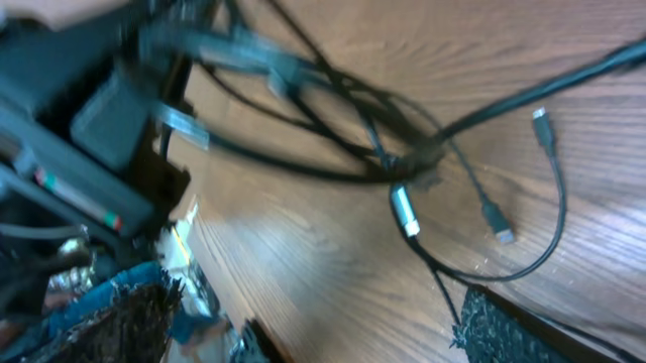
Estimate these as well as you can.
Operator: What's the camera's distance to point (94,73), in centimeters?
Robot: 10.6 centimetres
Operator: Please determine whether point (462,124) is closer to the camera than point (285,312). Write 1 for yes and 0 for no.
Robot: 1
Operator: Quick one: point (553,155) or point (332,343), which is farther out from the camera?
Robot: point (332,343)
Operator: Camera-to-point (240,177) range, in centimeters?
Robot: 71.0 centimetres
